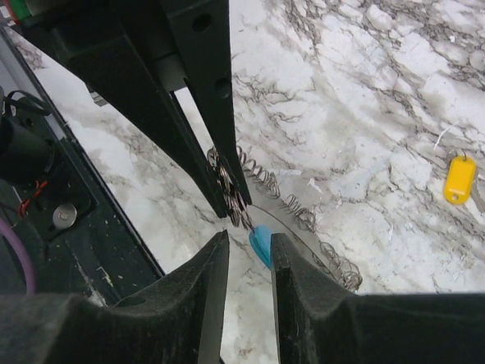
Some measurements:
Input: To land on the marble, should the small yellow key move up or down on screen?
A) down
B) up
Output: B
Input: Given the small yellow key, is the marble left or right of it in the image?
A) right
B) left
Output: B
